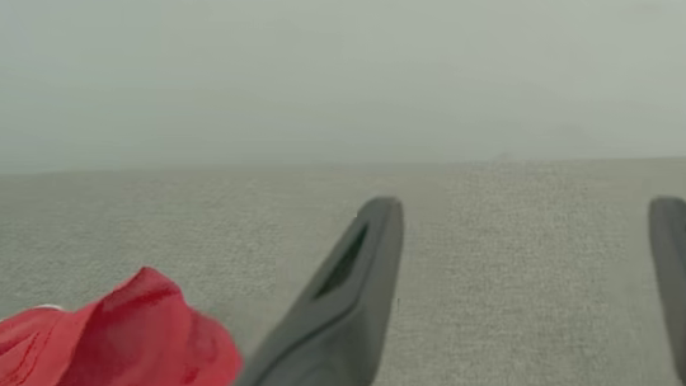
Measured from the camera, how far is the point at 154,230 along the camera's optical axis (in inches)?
17.29

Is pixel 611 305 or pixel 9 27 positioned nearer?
pixel 611 305

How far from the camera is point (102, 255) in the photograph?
0.421 metres

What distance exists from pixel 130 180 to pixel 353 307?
0.458 m

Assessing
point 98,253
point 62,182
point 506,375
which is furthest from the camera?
point 62,182

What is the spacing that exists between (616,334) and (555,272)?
55 mm

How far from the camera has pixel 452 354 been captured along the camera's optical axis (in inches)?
11.60

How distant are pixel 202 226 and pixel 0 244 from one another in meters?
0.126

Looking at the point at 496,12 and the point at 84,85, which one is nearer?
the point at 496,12

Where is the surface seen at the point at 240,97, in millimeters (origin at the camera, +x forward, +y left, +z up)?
(677, 99, 98)

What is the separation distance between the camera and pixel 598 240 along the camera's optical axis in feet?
1.151

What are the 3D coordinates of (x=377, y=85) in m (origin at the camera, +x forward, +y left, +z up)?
(0.632, -0.035, 0.108)

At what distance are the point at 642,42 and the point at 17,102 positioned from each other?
25.25 inches

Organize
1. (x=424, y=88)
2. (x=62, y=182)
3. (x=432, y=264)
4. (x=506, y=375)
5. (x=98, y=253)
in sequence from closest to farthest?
(x=506, y=375) → (x=432, y=264) → (x=98, y=253) → (x=62, y=182) → (x=424, y=88)

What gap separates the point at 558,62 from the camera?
1.882 ft

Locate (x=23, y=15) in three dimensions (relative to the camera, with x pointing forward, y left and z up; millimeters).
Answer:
(685, 298, 171)

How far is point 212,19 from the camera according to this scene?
63.8 cm

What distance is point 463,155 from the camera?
0.651 m

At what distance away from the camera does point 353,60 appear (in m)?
0.625

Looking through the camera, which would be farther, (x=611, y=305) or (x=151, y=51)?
(x=151, y=51)

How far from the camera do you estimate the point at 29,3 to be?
0.675m

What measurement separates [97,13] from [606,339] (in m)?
0.574

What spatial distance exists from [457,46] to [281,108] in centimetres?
19.5
